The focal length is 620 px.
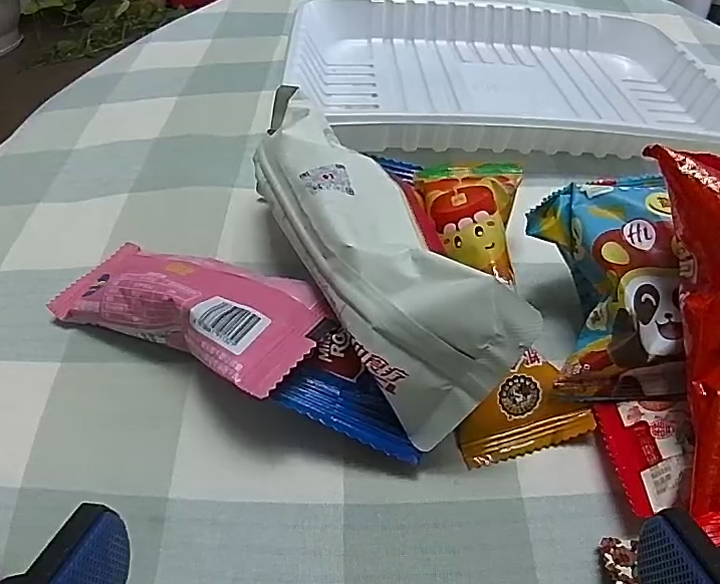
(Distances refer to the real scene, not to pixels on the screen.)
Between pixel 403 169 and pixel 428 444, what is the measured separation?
0.127 metres

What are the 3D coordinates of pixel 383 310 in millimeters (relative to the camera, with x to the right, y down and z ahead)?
(6, 5, 172)

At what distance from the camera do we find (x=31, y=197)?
30.4 cm

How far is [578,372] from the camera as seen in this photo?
18.3 cm

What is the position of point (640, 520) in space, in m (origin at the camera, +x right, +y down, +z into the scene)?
(0.085, 0.068, 0.166)

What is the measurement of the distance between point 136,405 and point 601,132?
0.789ft

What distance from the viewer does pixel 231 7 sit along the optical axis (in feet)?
1.661

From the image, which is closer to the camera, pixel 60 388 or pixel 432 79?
pixel 60 388

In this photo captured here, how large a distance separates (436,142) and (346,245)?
0.130m

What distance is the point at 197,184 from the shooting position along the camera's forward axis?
300 mm

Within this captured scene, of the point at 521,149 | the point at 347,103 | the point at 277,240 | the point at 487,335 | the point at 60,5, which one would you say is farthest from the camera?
the point at 60,5

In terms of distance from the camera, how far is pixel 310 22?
40.2cm

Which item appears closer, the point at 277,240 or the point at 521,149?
the point at 277,240

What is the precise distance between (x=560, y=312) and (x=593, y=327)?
0.037 metres

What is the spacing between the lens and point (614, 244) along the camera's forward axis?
0.194 metres

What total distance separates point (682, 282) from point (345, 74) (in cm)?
27.3

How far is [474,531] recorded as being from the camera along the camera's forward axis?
6.61 inches

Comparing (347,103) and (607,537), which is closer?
(607,537)

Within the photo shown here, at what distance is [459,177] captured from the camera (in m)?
0.236

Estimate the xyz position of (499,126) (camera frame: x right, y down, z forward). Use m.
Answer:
(0.065, -0.078, 0.281)

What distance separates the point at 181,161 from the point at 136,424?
16.6cm

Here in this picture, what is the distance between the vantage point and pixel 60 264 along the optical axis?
26.1 cm

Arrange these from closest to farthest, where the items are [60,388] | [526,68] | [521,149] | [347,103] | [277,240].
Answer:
1. [60,388]
2. [277,240]
3. [521,149]
4. [347,103]
5. [526,68]
